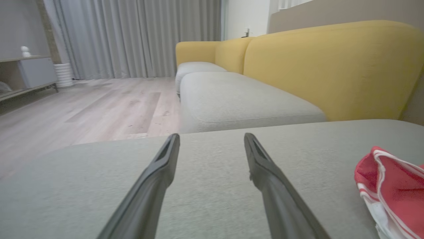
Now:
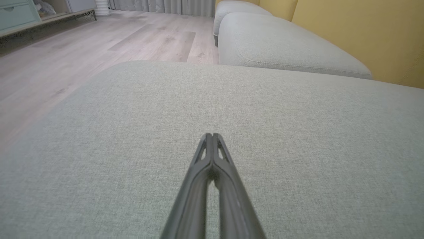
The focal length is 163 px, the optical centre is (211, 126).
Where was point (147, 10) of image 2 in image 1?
[113, 77]
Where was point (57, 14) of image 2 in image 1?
[12, 91]
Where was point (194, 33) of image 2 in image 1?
[159, 93]
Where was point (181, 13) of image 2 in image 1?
[147, 76]
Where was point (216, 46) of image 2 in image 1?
[180, 104]
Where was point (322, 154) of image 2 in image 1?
out of view
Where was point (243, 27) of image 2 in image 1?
[197, 87]
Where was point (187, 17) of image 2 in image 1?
[153, 79]
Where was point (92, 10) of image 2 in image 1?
[54, 83]
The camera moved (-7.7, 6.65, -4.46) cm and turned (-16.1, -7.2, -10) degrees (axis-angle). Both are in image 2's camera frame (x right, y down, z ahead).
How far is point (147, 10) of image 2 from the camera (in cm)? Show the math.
Same point in image 1: (113, 77)
Lens distortion: small
Corrected for the turn = (113, 77) rotated by (16.1, 7.2, 10) degrees = (142, 10)
Disparity in x = 142 - 147 = -5 px, too small to triangulate
Estimated depth ≈ 298.0 cm
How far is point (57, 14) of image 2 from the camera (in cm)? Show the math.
Same point in image 1: (12, 91)
Lens distortion: too large to triangulate
Estimated depth ≈ 170.8 cm
